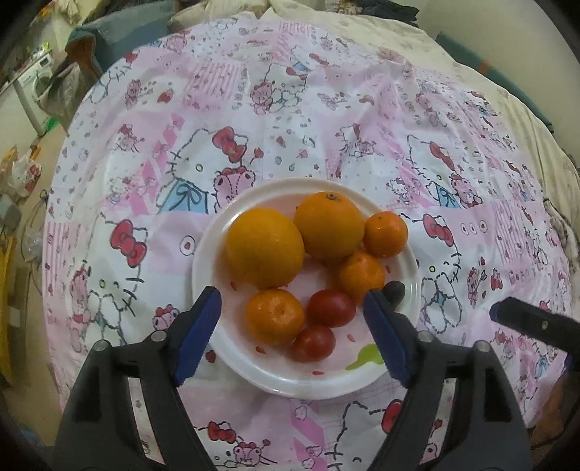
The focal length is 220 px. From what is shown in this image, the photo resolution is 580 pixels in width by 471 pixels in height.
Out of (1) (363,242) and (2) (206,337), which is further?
(1) (363,242)

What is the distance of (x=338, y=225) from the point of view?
17.1 cm

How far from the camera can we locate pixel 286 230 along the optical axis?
156 mm

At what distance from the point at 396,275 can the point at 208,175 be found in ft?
0.701

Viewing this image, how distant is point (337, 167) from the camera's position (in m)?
0.246

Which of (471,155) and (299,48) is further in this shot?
(299,48)

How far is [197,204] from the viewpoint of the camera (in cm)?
19.8

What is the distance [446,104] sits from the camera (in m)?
0.377

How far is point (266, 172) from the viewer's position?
23.0 centimetres

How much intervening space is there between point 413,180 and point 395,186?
1.44 inches

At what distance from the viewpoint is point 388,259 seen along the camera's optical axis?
0.204 m

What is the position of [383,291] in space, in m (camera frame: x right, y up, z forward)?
(0.080, -0.051, 0.177)

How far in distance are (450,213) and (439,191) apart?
0.035m

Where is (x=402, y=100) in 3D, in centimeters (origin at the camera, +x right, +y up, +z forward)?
(21.5, 25.6, 34.0)

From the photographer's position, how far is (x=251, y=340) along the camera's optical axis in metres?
0.156

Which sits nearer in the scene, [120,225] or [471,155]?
[120,225]

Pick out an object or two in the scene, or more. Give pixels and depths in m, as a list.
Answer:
- white plate (410, 261): 0.193 m
- cartoon-cat printed cloth (290, 109): 0.280 m

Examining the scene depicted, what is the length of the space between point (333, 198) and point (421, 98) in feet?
1.136
